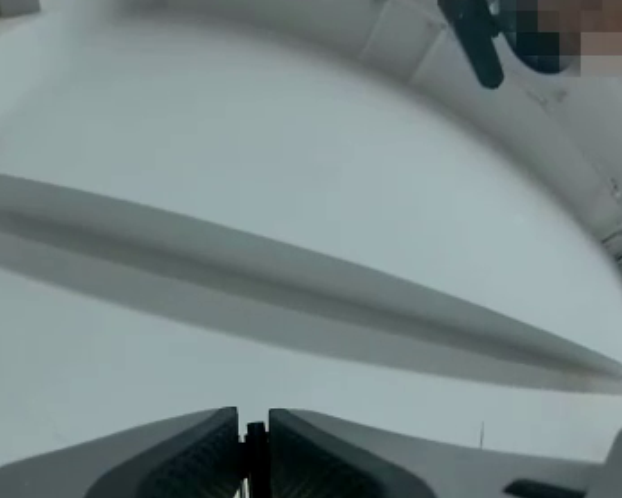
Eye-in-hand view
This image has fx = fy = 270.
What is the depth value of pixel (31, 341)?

About 13.5 inches

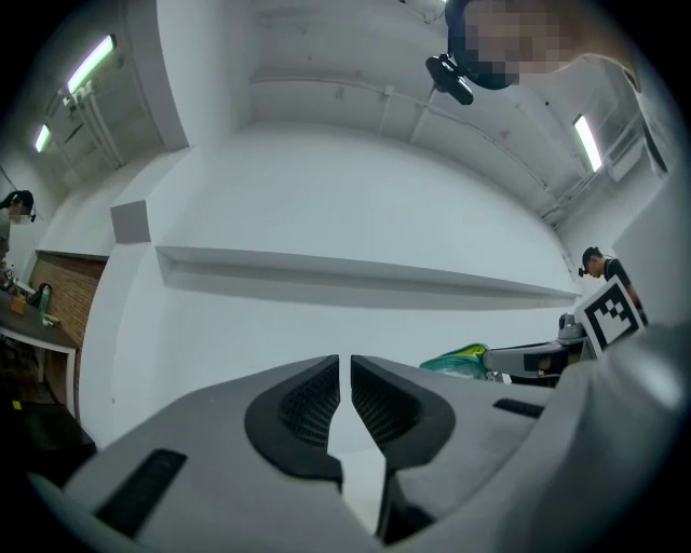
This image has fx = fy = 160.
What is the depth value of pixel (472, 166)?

About 62.5 inches

